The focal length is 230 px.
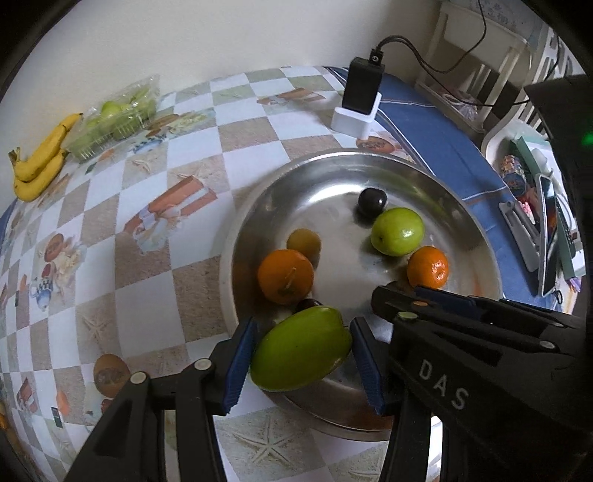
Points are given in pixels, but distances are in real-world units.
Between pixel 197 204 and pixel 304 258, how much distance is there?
0.12 metres

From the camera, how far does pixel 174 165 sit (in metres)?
0.21

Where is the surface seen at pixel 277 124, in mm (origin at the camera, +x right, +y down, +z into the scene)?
(-29, -170, 247)

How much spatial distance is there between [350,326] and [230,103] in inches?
13.02

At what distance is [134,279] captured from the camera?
161mm

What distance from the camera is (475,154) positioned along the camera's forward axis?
0.28 meters

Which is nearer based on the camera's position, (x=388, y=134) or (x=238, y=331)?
(x=238, y=331)

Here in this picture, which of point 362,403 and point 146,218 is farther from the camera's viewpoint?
point 146,218

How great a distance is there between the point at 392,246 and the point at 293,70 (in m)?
0.39

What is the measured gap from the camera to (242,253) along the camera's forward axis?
5.89 inches

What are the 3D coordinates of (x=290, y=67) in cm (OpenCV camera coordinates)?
(-1.9, -37.2, 32.3)

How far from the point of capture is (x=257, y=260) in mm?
162

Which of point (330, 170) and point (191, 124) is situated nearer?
point (330, 170)

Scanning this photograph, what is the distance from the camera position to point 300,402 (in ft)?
0.37

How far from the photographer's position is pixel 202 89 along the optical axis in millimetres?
287

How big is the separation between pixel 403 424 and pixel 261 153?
24.8cm

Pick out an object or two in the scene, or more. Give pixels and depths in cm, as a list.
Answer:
- wide steel bowl (252, 230): 16.0 cm
- green apple (300, 350): 9.6 cm
- white stand (353, 122): 22.9 cm

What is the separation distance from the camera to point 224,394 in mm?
65
